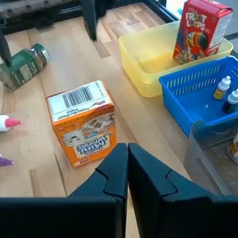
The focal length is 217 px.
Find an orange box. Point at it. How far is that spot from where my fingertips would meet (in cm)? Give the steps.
Where the fingertips would meet: pixel (132, 154), depth: about 10.9 cm
Orange box: pixel (83, 131), depth: about 25.4 cm
Ahead = object depth - fingertip depth = 25.4 - 10.9 = 14.5 cm
Right of the fingertips: about -4.3 cm
Down from the fingertips: about -0.3 cm
Distance = sqrt(ahead^2 + right^2 + down^2) = sqrt(14.5^2 + (-4.3)^2 + (-0.3)^2) = 15.1 cm
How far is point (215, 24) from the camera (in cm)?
35.5
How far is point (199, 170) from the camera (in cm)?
27.0
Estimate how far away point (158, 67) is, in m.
0.46
